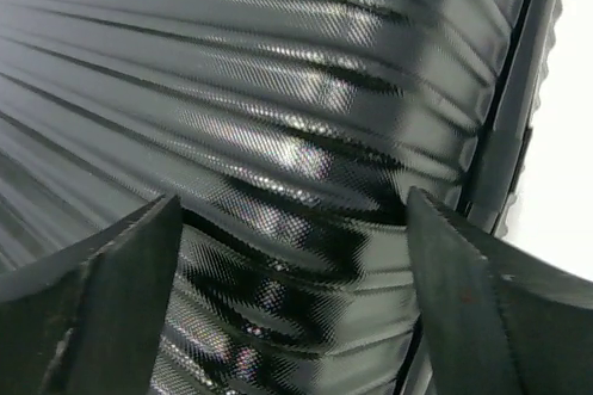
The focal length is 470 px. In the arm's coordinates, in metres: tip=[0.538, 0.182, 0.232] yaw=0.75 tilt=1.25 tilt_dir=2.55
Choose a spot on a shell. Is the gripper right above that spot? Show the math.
Shell: pixel (238, 61)
Going straight down, the gripper lands at: (294, 196)
Error right in the image: about -0.011 m
Error up in the image: about 0.043 m
Image right, in the arm's axes = (cos(yaw), sin(yaw)) = (cos(0.75), sin(0.75)) = (0.732, 0.682)
Image up, in the arm's axes = (-sin(yaw), cos(yaw)) = (-0.682, 0.732)
Move = error right * image right + error up * image up = -0.011 * (0.732, 0.682) + 0.043 * (-0.682, 0.732) = (-0.037, 0.024) m
Target = tip + move = (0.538, 0.182) + (-0.037, 0.024) = (0.501, 0.206) m
Distance to move = sqrt((-0.037)^2 + 0.024^2) = 0.044 m
Lined up (within 0.02 m)? 0.044 >= 0.02, so no
